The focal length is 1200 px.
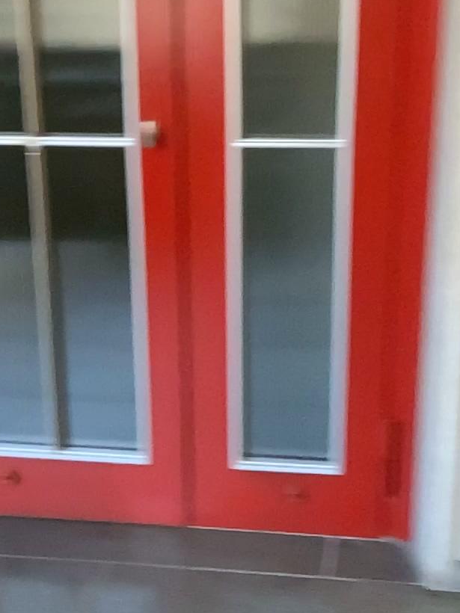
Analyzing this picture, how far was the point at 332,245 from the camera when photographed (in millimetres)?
3040

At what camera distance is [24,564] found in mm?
3103

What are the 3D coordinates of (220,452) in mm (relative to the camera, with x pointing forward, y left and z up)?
(3280, 26, -405)

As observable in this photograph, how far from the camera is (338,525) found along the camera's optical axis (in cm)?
322

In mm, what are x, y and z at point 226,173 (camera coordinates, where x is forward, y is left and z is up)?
(3037, 10, 334)

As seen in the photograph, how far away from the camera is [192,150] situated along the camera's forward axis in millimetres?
3029

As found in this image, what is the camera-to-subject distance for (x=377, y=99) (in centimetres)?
293

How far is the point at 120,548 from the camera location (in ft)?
10.5

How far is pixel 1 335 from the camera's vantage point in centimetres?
325

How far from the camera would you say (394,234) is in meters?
2.98

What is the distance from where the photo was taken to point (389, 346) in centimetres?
307

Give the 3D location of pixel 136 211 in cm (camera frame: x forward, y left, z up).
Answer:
(308, 24, 24)
